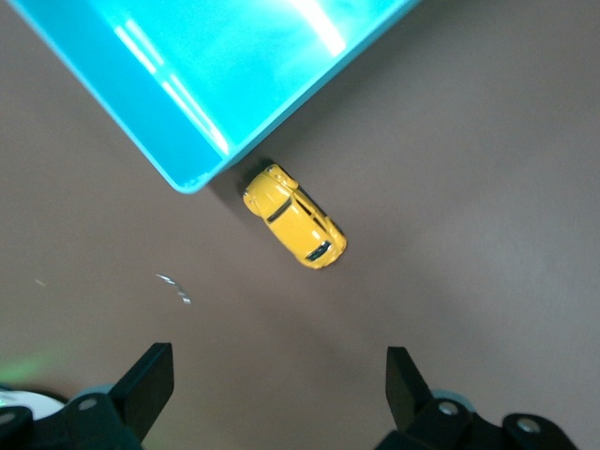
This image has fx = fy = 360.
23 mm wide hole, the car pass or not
no
